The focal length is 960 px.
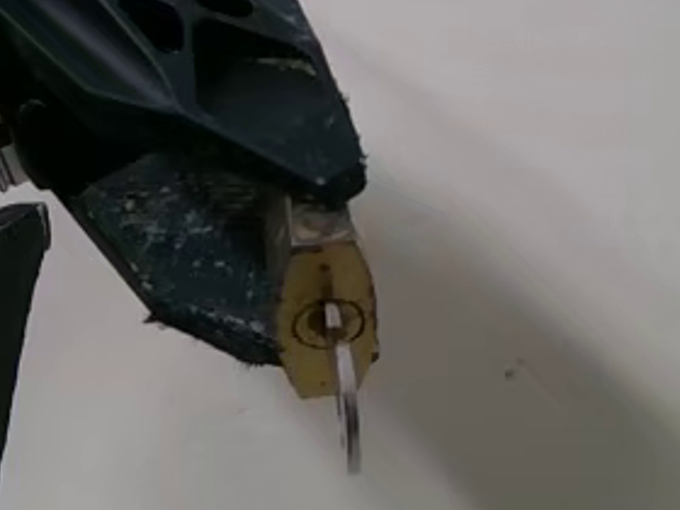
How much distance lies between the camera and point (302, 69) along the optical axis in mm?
111

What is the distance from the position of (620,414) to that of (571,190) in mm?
67

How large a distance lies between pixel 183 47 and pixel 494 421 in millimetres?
148

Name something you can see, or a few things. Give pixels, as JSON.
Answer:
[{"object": "thin silvery key", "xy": [346, 406]}]

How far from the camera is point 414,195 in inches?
11.14

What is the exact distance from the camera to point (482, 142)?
286mm

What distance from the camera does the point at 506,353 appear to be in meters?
0.241

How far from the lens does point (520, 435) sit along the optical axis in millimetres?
227

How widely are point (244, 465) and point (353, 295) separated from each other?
0.501ft

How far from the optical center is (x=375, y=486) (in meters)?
0.234

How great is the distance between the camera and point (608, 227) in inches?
9.88

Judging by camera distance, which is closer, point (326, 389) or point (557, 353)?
point (326, 389)

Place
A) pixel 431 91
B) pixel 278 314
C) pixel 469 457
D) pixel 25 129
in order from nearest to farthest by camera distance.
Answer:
pixel 278 314
pixel 25 129
pixel 469 457
pixel 431 91

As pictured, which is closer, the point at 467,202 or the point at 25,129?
the point at 25,129

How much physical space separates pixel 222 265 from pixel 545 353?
5.00 inches

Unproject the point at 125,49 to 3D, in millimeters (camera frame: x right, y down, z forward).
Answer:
(-25, -24, 110)

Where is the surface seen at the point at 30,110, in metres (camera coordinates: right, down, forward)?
(-0.048, -0.022, 0.144)

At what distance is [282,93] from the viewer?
109 millimetres
